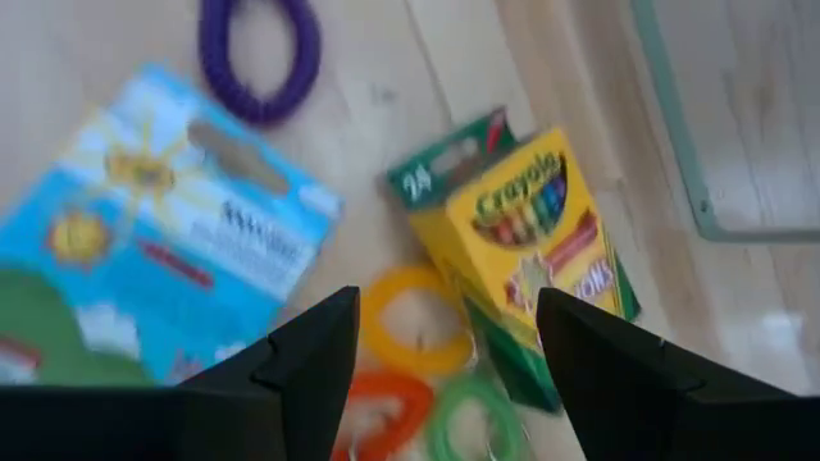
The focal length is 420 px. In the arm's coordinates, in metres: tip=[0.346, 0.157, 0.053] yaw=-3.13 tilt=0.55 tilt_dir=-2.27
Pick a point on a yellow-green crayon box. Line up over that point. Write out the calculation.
Yellow-green crayon box: at (500, 204)
Spot straight below the gripper: (378, 284)
Error right in the picture ≈ 0.036 m
Error up in the picture ≈ 0.031 m
Picture right, in the arm's axes = (cos(yaw), sin(yaw)) = (cos(-3.13), sin(-3.13)) = (-1.000, -0.012)
Picture up, in the arm's axes = (-sin(yaw), cos(yaw)) = (0.012, -1.000)
Move = error right · picture right + error up · picture up = 0.036 · (-1.000, -0.012) + 0.031 · (0.012, -1.000) = (-0.036, -0.031) m
Target = tip + move = (0.346, 0.157) + (-0.036, -0.031) = (0.310, 0.126) m
Distance to move = √((-0.036)² + (-0.031)²) = 0.048 m
Lined up before moving (within 0.02 m)? 0.048 ≥ 0.02, so no
